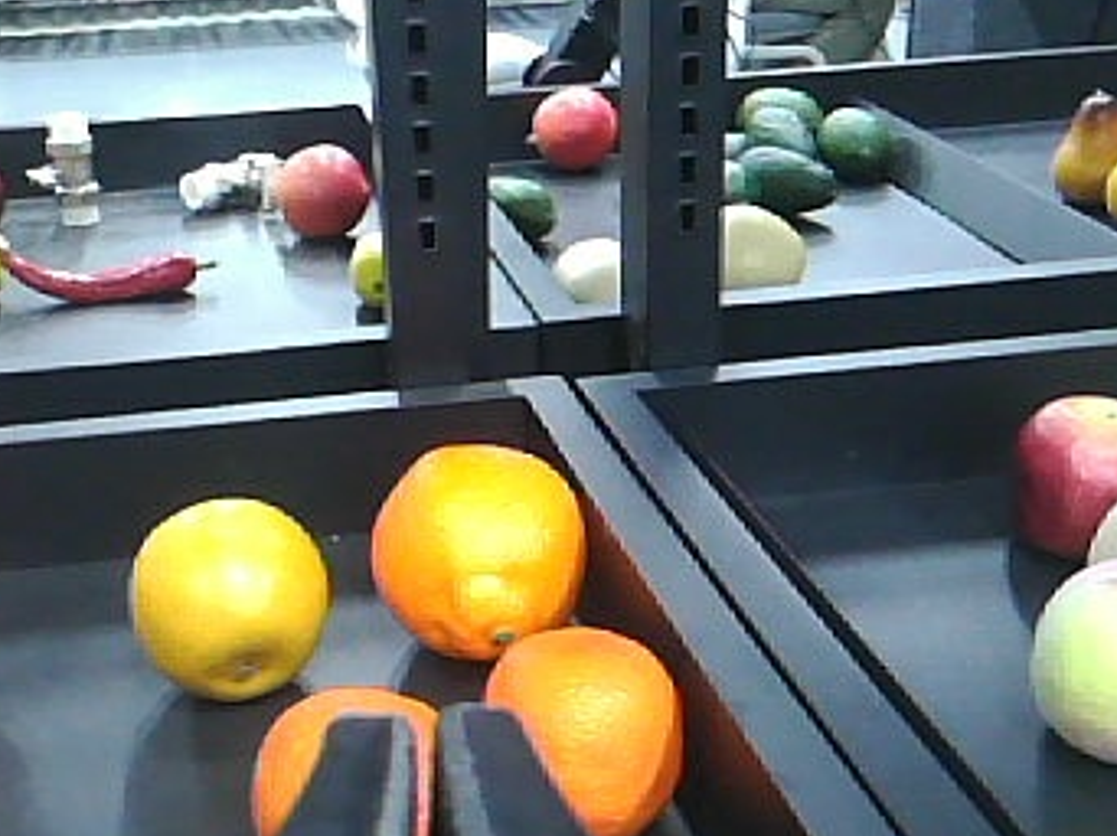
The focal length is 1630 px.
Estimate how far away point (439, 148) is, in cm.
81.4
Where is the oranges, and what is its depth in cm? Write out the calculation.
Position in the image: (481, 550)
Edge pixels: (370, 553), (586, 553)
Apparent size = 586 - 370 = 216 px
Actual size ≈ 9.3 cm
Depth = focal length * actual size / apparent size = 1630 * 9.3 / 216 = 70.2 cm
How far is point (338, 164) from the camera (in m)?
1.349
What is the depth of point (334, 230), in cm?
136.3
